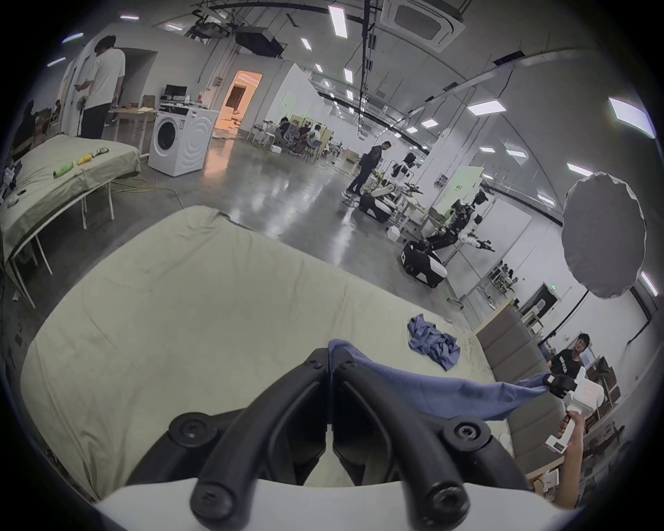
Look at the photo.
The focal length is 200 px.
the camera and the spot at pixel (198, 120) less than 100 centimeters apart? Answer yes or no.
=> no
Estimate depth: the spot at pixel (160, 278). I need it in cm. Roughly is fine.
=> It's 44 centimeters away.
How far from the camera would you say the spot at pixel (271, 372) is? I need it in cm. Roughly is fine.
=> The camera is 43 centimeters from the spot at pixel (271, 372).
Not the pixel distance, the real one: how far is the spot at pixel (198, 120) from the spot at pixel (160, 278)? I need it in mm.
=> I'd say 2180 millimeters.
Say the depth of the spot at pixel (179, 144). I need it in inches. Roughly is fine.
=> I'd say 56 inches.
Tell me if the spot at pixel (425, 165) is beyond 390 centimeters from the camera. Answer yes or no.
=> yes
